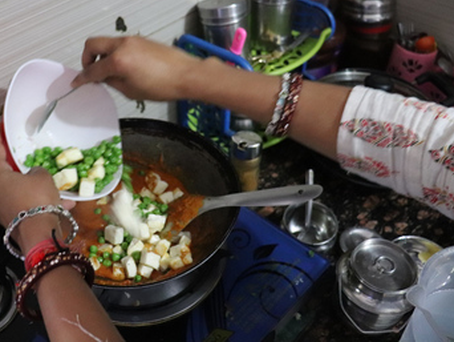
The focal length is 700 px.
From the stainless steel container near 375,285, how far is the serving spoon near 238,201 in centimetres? 21 centimetres.
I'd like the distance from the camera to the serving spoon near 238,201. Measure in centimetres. 93 centimetres.
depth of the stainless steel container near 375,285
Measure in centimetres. 93 centimetres.
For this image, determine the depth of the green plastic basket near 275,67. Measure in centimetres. 120 centimetres.
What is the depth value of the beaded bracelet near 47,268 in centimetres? 77 centimetres.
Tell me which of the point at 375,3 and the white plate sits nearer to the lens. The white plate.
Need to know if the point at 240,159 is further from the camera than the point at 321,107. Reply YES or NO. YES.
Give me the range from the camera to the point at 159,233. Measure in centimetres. 102 centimetres.
